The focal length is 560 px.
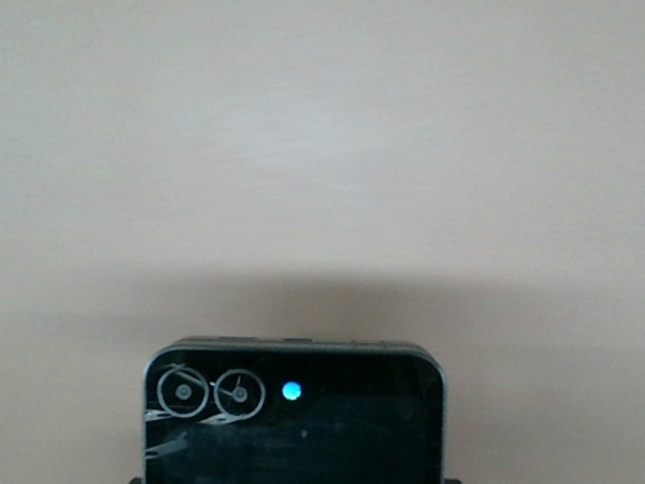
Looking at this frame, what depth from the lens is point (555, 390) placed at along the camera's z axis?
0.736 ft

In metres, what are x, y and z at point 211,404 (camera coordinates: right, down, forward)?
(-0.026, 0.039, 0.132)

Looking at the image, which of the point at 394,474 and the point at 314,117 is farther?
the point at 314,117

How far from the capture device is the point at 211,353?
0.435 ft

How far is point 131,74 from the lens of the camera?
0.222 metres

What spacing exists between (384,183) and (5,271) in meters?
0.156

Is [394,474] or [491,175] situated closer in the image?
[394,474]

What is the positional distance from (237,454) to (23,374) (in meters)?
0.143

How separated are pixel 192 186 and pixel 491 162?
0.384 feet

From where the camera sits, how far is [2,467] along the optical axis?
23.2 centimetres

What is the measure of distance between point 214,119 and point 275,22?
4.3 cm

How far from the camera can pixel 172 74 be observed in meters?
0.222

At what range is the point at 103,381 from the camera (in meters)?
0.229

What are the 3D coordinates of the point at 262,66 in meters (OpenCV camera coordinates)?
(-0.023, -0.067, 0.221)

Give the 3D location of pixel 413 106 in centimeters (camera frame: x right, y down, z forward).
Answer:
(3.5, -5.2, 22.0)

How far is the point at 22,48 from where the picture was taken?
0.730 feet

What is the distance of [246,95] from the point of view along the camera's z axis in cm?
22.2

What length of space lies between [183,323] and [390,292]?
0.276 ft

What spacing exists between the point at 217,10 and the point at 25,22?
0.074 meters

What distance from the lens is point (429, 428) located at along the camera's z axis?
131 mm

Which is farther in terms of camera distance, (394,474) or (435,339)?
(435,339)
